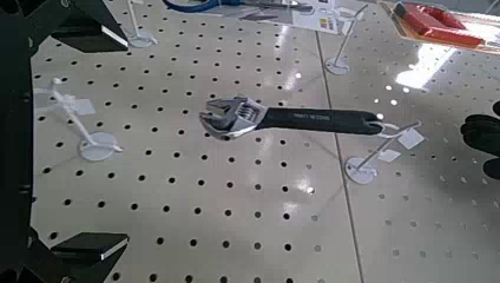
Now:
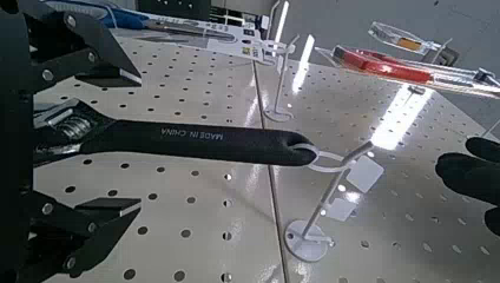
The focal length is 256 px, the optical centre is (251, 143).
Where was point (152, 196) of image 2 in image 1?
[258, 139]
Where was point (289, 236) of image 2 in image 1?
[348, 167]
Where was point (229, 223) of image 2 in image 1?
[309, 158]
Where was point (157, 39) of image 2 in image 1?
[254, 16]
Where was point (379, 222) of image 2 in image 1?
[410, 160]
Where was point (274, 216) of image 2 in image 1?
[337, 154]
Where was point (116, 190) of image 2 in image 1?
hidden
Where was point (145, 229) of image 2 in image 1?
[259, 161]
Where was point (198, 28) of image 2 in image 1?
[283, 2]
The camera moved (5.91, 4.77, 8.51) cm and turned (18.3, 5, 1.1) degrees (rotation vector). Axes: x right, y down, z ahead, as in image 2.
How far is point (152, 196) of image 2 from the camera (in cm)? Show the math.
In image 1: (258, 139)
Lens distortion: small
With the camera's turn undone = (258, 139) rotated by (-18.3, -5, -1.1) degrees = (236, 223)
Shift in x = 236 - 152 = 84 px
Pixels from centre = 236 - 251 = -15 px
Depth = (focal length * move right - pixels from centre * move ahead) / shift = (256 * 5.91 - (-15) * 8.51) / 84 = (1512.96 - (-127.65)) / 84 = 1640.61 / 84 = 19.5 cm
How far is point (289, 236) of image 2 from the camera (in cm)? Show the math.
In image 1: (348, 167)
Lens distortion: small
With the camera's turn undone = (348, 167) rotated by (-18.3, -5, -1.1) degrees = (331, 251)
Shift in x = 331 - 289 = 42 px
Pixels from centre = 331 - 251 = 80 px
Depth = (focal length * move right - pixels from centre * move ahead) / shift = (256 * 5.91 - 80 * 8.51) / 42 = (1512.96 - 680.8) / 42 = 832.16 / 42 = 19.8 cm
